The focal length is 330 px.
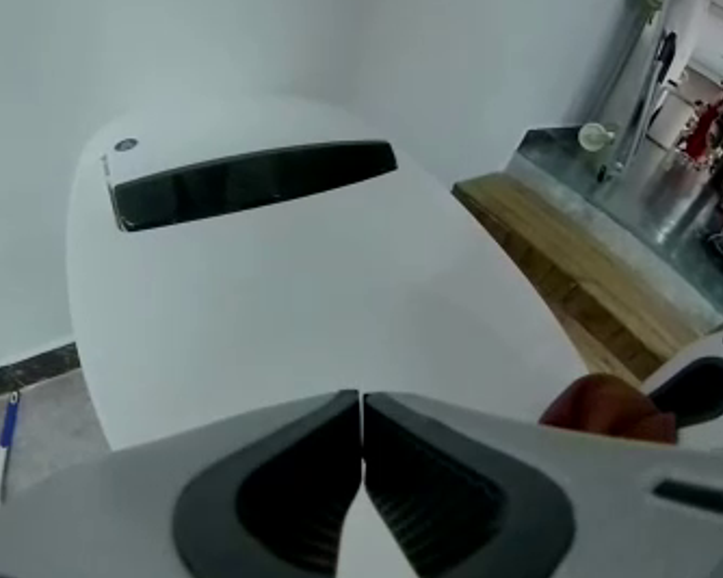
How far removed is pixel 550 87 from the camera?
3.157ft

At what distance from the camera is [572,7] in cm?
69.0

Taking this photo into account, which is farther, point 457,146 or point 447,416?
point 457,146

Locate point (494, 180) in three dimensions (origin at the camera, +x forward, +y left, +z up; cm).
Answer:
(109.7, -49.0, 38.7)

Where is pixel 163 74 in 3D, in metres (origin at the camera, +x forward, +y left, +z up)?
(0.320, 0.254, 0.264)

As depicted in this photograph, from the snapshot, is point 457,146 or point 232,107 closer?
point 232,107

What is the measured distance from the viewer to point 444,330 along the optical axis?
10.70 inches

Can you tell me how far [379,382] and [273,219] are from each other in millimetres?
157

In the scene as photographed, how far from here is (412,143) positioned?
2.407 feet

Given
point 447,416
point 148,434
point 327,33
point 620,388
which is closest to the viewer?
point 447,416

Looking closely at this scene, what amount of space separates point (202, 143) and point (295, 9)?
0.905 feet

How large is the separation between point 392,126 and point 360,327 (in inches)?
21.91

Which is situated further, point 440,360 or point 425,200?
point 425,200

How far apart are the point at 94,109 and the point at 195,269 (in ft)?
0.979

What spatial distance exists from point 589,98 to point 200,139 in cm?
185.9

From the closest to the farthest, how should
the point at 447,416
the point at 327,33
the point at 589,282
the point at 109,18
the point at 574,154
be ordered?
the point at 447,416 < the point at 109,18 < the point at 327,33 < the point at 589,282 < the point at 574,154

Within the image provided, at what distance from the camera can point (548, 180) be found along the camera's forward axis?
1.095m

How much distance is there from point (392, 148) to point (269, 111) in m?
0.163

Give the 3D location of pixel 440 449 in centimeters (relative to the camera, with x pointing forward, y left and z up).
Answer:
(7.2, -1.8, -3.7)

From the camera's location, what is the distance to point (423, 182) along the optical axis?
378 mm

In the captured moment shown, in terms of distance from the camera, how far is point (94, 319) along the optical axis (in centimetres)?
17.9

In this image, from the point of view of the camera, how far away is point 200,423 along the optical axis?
177 mm

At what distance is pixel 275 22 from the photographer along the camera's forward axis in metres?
0.350
